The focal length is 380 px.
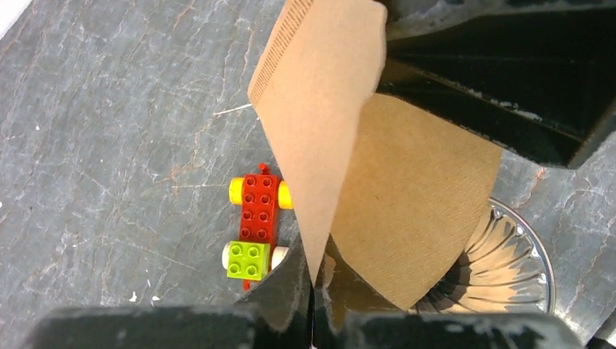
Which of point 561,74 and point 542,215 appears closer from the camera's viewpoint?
point 561,74

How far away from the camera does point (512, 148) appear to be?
9.7 centimetres

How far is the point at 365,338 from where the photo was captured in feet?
0.10

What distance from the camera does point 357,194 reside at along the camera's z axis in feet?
0.48

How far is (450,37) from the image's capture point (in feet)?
0.27

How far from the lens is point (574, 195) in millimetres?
334

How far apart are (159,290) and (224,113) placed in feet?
0.64

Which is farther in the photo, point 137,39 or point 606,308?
point 137,39

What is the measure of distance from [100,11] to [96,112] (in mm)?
125

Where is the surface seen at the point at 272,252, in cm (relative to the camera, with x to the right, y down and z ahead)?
(-3.3, 7.3, 35.4)

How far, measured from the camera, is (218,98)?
415 mm

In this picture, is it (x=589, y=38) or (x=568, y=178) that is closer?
(x=589, y=38)

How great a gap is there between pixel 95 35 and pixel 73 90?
0.228 feet

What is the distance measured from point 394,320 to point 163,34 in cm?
47.5

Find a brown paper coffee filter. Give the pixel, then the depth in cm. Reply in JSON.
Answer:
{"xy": [406, 199], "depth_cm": 14.8}

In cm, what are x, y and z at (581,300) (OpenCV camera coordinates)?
(23.9, 11.0, 31.9)

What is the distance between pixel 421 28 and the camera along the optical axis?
0.07m

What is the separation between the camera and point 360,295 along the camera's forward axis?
8.3cm
